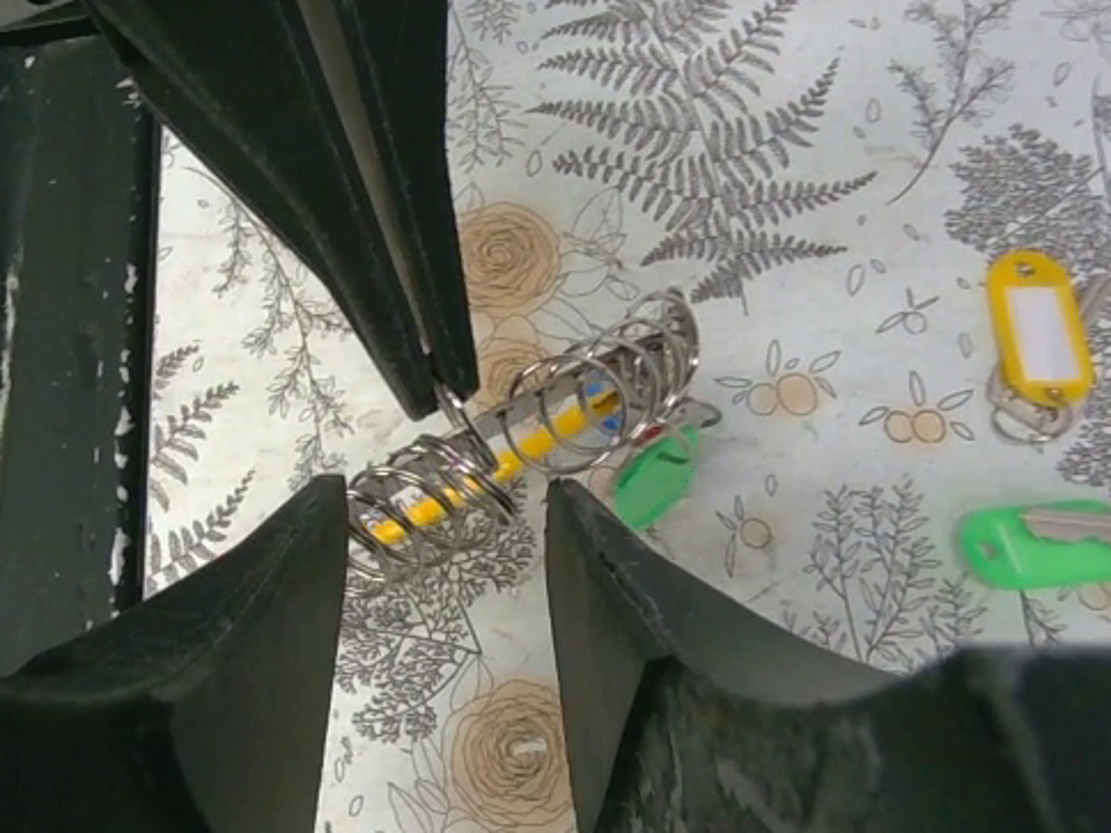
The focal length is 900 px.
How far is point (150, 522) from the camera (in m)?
0.271
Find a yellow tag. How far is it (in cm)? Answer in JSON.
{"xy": [1029, 287], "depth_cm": 25.7}
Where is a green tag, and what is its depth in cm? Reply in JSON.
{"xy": [1004, 551], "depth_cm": 22.8}
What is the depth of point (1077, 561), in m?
0.228
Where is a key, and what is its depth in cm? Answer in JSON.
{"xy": [1100, 526], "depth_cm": 22.9}
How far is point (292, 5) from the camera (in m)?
0.102
